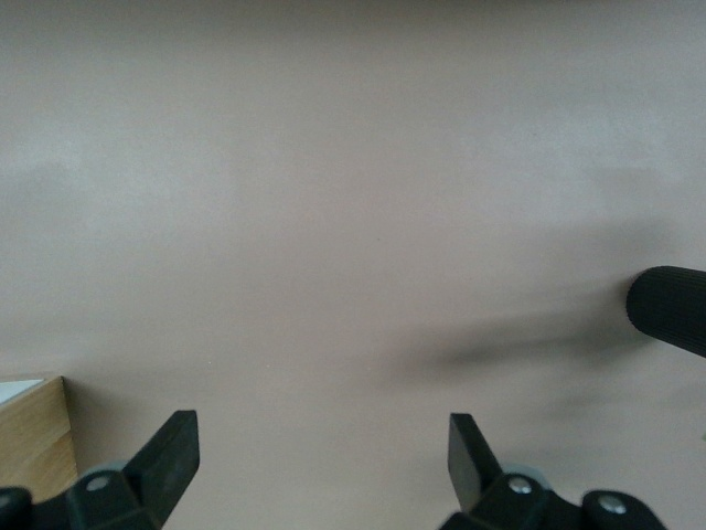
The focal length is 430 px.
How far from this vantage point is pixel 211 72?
515 millimetres

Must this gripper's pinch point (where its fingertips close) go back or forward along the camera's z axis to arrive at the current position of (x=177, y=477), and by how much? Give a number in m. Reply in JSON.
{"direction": "back", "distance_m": 0.026}

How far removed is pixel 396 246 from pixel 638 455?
18.07 inches

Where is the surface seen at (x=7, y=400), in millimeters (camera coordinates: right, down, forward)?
(-402, 154, 488)

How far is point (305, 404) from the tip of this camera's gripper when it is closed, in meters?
0.434

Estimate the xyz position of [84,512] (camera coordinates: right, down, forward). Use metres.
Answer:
(-0.061, 0.056, 0.096)

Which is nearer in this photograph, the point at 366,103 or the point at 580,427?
the point at 366,103

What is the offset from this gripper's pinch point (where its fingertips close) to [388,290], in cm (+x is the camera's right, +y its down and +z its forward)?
(5.4, -2.8, 39.4)

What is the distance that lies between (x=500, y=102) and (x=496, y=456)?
47.6 cm

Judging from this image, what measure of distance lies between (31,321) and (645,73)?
846 millimetres

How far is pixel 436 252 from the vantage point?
0.553m

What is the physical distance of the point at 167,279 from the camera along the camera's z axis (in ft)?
1.792

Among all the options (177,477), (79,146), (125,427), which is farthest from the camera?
(125,427)

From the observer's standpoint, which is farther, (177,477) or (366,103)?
(366,103)

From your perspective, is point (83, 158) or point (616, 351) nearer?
point (83, 158)

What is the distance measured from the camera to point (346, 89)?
523mm

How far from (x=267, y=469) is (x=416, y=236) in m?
0.378

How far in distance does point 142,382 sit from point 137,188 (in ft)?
0.834

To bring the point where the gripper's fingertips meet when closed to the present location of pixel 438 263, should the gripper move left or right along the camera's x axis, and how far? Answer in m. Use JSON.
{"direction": "right", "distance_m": 0.118}

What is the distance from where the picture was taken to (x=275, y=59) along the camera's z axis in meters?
0.516

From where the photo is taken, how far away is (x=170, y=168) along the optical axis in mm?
528

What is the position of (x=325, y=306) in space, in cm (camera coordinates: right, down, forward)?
(-3.9, 5.1, 55.7)

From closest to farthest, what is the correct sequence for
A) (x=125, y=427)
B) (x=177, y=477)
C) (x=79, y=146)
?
(x=177, y=477) → (x=79, y=146) → (x=125, y=427)

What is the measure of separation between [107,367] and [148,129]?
0.312m

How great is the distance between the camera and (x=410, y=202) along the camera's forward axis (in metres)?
0.543

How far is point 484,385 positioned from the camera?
0.580 metres

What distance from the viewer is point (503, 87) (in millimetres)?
528
